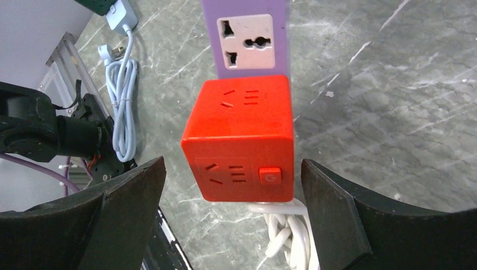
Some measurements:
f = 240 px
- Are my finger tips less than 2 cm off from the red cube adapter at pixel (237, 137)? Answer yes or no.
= No
